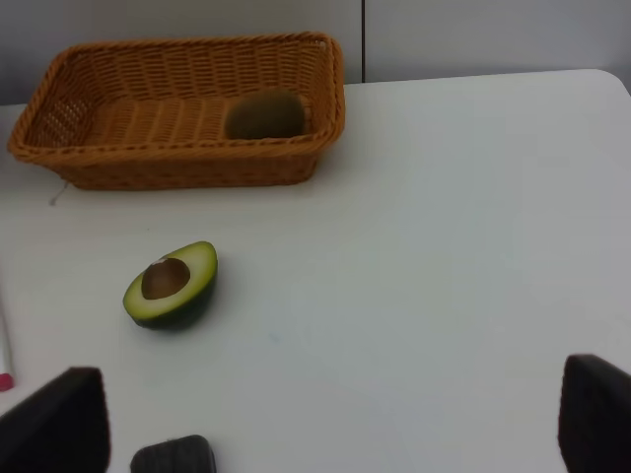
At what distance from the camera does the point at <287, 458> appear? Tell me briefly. Relative to the camera, the point at <287, 458> sits at a depth of 38.6 cm.
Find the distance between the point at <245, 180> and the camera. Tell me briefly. The z-distance from the camera to the point at <245, 180> is 54.9 cm.
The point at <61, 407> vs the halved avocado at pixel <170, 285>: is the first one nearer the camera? Yes
